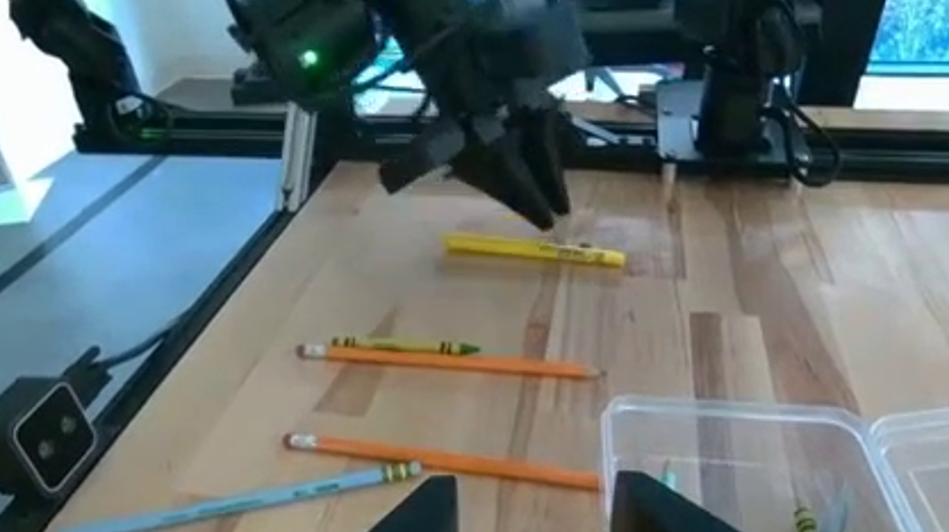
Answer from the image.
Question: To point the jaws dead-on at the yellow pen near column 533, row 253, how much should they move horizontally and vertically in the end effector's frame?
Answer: 4.0 centimetres to the right, then 5.0 centimetres down

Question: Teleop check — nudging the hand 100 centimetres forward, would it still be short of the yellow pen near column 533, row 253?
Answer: no

